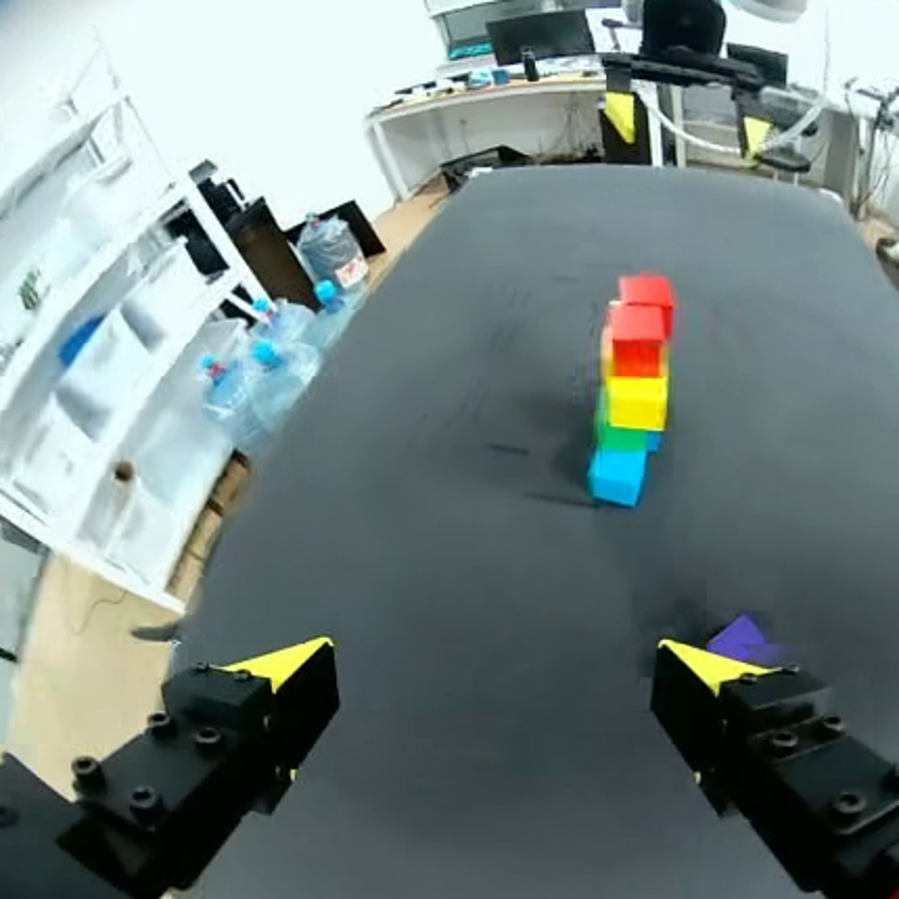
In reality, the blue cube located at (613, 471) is 0.036 m wide.
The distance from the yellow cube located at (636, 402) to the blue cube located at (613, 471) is 0.056 m.
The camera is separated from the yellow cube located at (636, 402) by 0.238 m.
